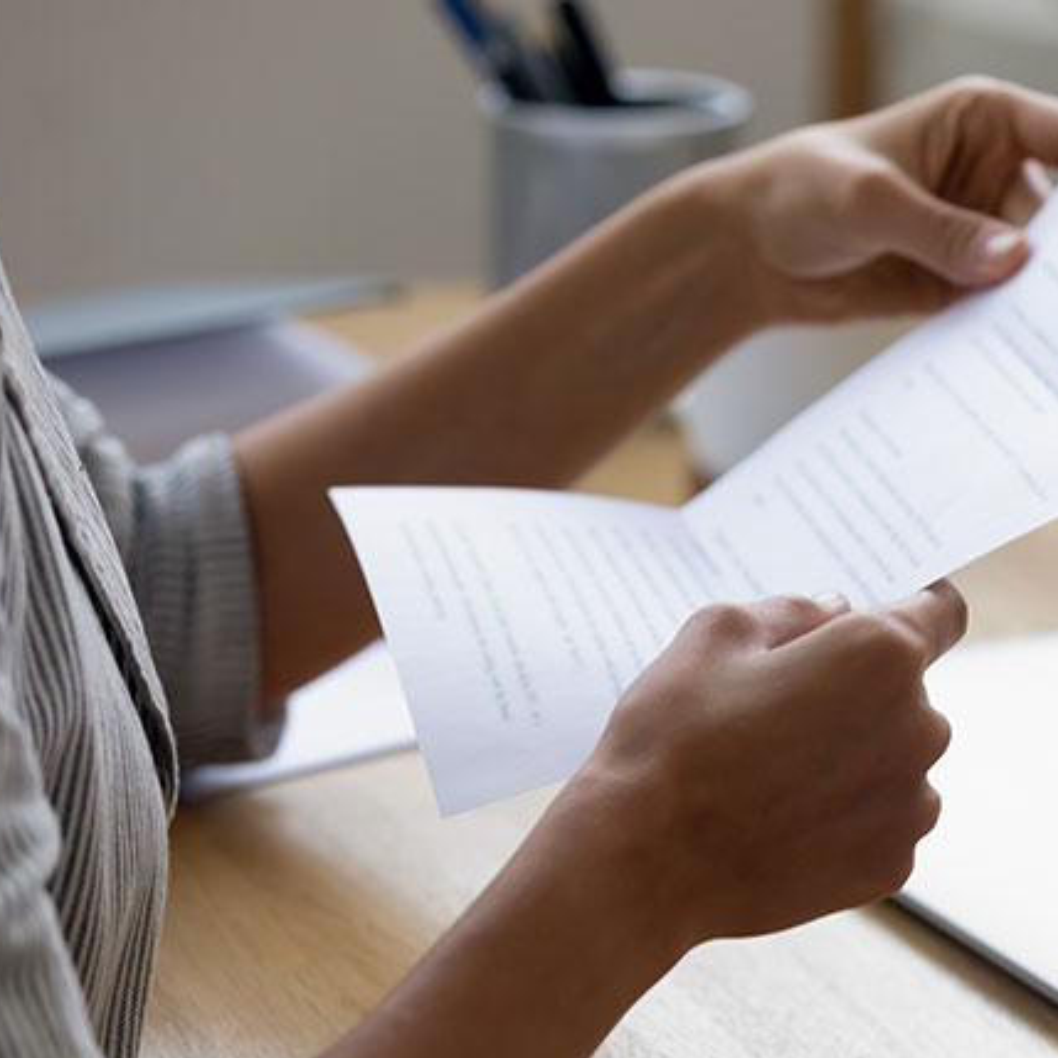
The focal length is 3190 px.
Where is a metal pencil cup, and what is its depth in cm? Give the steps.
Location: (595, 156)
Edges: (492, 210), (738, 85)
Span in pixels = √((738 - 492)² + (210 - 85)²) = 276 px
True span ≈ 9.4 cm
Distance from the camera = focal length × true span / span in pixels = 3190 × 9.4 / 276 = 108.6 cm
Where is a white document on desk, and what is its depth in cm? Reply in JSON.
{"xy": [866, 445], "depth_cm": 74.9}
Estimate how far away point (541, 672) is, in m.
0.689
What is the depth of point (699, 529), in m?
0.762
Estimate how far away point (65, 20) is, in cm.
133.4
